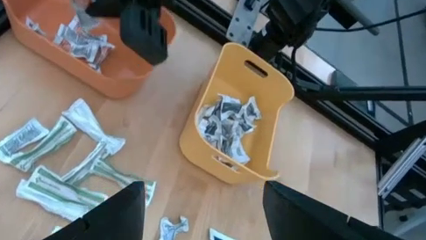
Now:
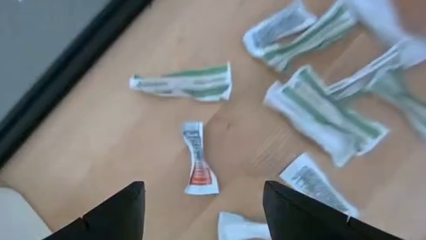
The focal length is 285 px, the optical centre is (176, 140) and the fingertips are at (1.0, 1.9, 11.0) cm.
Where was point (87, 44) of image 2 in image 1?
out of view
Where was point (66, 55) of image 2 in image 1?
out of view
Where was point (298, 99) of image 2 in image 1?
[41, 189]
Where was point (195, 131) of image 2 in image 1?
out of view
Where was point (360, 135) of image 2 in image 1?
[92, 203]
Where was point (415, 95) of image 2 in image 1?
[120, 170]
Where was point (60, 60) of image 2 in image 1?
out of view
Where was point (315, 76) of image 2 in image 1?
[50, 171]
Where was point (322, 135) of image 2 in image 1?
[65, 210]
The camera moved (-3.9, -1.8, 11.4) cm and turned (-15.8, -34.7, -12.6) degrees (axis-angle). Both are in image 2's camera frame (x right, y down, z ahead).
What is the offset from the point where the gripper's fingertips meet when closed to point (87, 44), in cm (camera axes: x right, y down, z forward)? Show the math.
Same point in image 1: out of view, so can't triangulate
Depth by eye ≈ 24.7 cm
Right of the camera = (x - centre x) × depth / focal length = (87 - 176) × 24.7 / 285 = -7.7 cm
Down from the camera = (y - centre y) × depth / focal length = (44 - 140) × 24.7 / 285 = -8.3 cm
Offset = (right, down, depth) - fingertips = (-7.7, -8.3, 24.7) - (1.0, 1.9, 11.0) = (-8.7, -10.2, 13.7) cm
Would closing now pinch that exact spot? no
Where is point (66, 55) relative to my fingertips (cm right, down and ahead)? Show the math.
Same point in image 1: out of view, so can't triangulate
Depth by eye ≈ 24.4 cm
Right of the camera = (x - centre x) × depth / focal length = (66 - 176) × 24.4 / 285 = -9.4 cm
Down from the camera = (y - centre y) × depth / focal length = (55 - 140) × 24.4 / 285 = -7.3 cm
Offset = (right, down, depth) - fingertips = (-9.4, -7.3, 24.4) - (1.0, 1.9, 11.0) = (-10.4, -9.2, 13.4) cm
Would closing now pinch that exact spot? no
